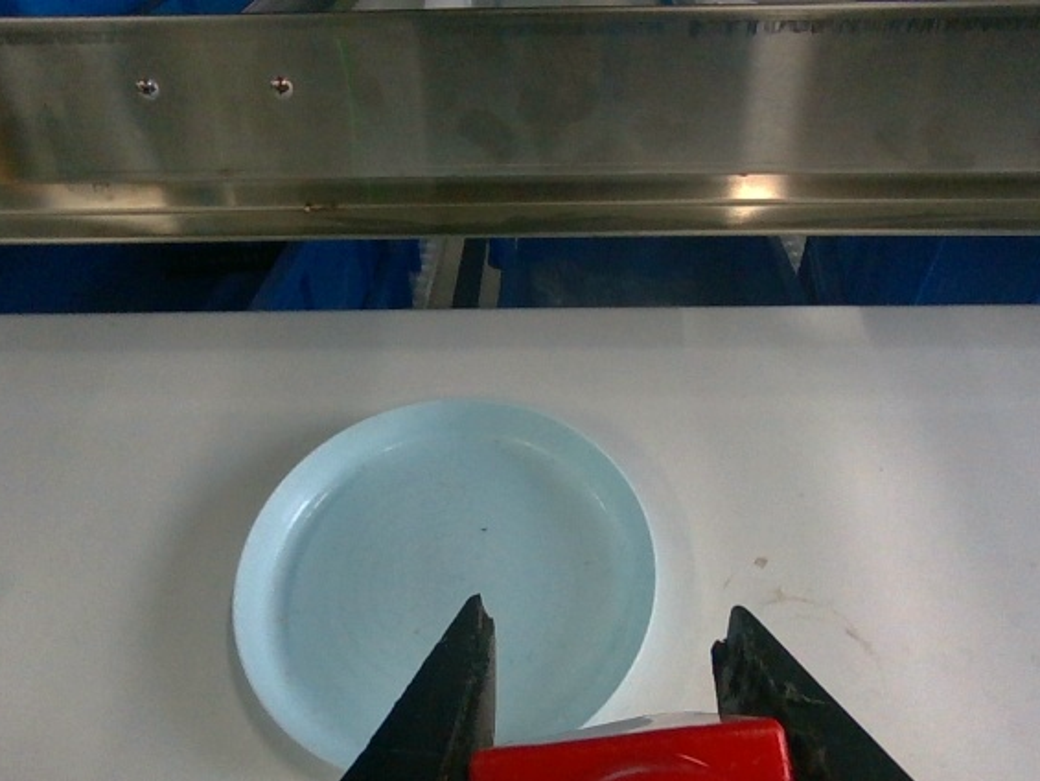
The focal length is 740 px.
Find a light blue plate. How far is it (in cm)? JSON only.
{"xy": [444, 501], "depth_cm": 36.2}
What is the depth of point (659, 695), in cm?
30.5
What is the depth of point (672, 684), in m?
0.31
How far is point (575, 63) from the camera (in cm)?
29.8
